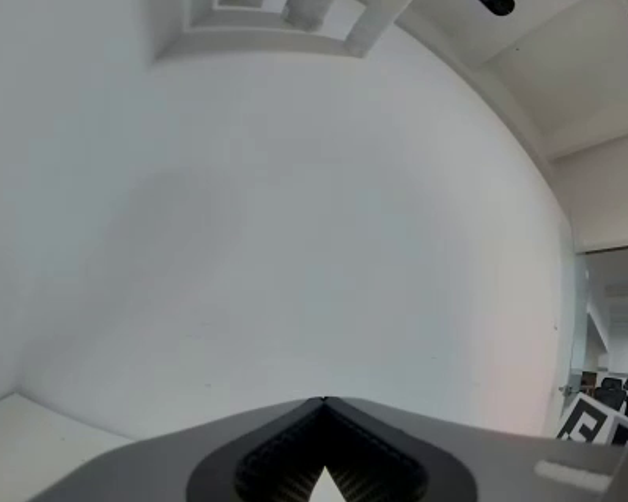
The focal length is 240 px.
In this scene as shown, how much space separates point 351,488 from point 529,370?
54.40 inches

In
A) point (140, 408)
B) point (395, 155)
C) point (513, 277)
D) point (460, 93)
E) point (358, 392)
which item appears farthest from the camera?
point (460, 93)

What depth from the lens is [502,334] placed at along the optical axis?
0.757 metres

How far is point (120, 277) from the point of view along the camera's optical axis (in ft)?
1.270

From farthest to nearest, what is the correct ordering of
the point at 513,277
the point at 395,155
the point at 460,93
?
the point at 460,93
the point at 513,277
the point at 395,155

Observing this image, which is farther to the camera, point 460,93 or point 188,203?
point 460,93

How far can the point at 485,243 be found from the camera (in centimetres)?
80.5

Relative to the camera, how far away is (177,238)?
1.454 ft

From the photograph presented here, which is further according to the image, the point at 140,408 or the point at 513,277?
the point at 513,277

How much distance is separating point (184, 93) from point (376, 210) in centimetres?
57.4

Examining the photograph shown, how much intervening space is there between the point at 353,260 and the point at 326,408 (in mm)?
489

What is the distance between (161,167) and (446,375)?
93.6 cm

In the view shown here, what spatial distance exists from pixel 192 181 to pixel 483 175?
1.106 metres

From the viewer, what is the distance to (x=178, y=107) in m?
0.500

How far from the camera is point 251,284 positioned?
47.4 cm

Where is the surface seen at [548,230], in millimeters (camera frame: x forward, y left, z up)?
(1172, -1533, 194)

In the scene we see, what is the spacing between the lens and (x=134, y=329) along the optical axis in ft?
1.230

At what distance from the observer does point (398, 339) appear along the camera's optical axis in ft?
1.867

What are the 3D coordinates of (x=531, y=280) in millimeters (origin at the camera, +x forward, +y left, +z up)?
(934, -1104, -116)

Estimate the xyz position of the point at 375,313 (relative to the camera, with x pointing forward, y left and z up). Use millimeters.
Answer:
(559, -152, -154)

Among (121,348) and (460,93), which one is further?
(460,93)

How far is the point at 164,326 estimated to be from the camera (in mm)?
397

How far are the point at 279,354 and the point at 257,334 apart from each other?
0.063m
